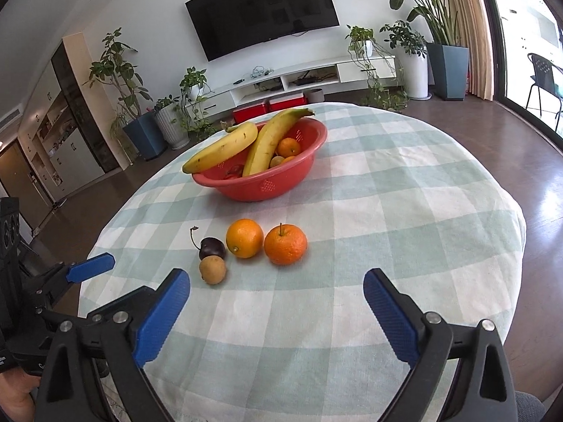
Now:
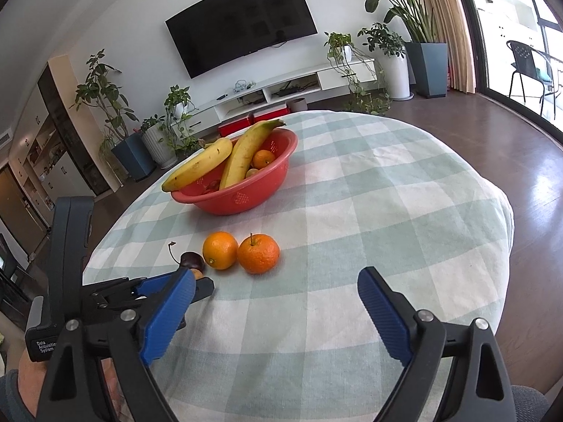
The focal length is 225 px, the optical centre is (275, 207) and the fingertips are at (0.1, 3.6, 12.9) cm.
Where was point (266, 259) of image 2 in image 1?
[295, 251]
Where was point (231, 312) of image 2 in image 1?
[254, 303]
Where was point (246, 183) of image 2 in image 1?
[275, 171]
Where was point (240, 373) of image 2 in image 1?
[262, 367]
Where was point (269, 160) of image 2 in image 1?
[295, 149]
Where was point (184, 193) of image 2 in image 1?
[206, 176]
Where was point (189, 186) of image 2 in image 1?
[212, 169]
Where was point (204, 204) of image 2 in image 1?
[227, 189]
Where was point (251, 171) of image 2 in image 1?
[277, 159]
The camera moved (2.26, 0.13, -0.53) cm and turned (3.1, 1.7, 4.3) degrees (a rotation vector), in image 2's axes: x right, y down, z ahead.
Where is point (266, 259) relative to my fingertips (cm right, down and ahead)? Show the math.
In image 1: (295, 251)
Lens distortion: small
Corrected for the turn = (295, 251) rotated by (-3.1, -1.7, -4.3) degrees = (292, 262)
Parallax in x = 292 - 266 = 26 px
Pixels from centre = 292 - 275 = 17 px
Depth = (focal length · move right - pixels from centre · move ahead) / parallax = (225 · 2.26 - 17 · (-0.53)) / 26 = (508.5 - (-9.01)) / 26 = 517.51 / 26 = 19.9 cm
Right of the camera = (x - centre x) · depth / focal length = (266 - 275) · 19.9 / 225 = -0.8 cm
Down from the camera = (y - centre y) · depth / focal length = (259 - 207) · 19.9 / 225 = 4.6 cm
From the fingertips = (right, down, depth) - fingertips = (-0.8, 4.6, 19.9) - (0.1, 3.6, 12.9) = (-0.9, 1.0, 7.0) cm
Between the fingers? no
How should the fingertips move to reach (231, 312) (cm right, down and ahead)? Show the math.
In image 1: (254, 303)
Lens distortion: too large to triangulate
Depth ≈ 18.8 cm
Right of the camera ≈ -4.0 cm
Down from the camera ≈ 9.5 cm
From the fingertips = (right, down, depth) - fingertips = (-4.0, 9.5, 18.8) - (0.1, 3.6, 12.9) = (-4.1, 5.9, 5.9) cm
Between the fingers? no
